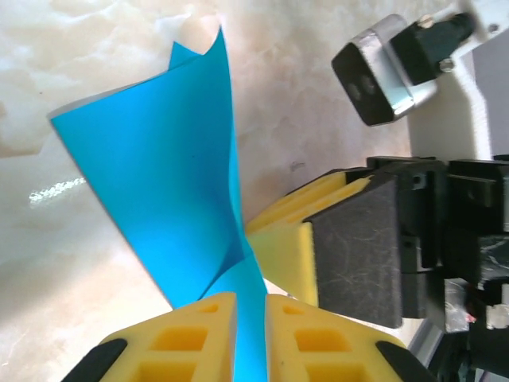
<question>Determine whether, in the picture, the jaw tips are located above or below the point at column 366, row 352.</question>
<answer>above</answer>
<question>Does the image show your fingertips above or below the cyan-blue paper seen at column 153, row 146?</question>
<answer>below</answer>
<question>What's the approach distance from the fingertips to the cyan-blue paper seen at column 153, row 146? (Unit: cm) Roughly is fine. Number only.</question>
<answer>6</answer>
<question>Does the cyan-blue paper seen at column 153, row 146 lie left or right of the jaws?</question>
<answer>left</answer>
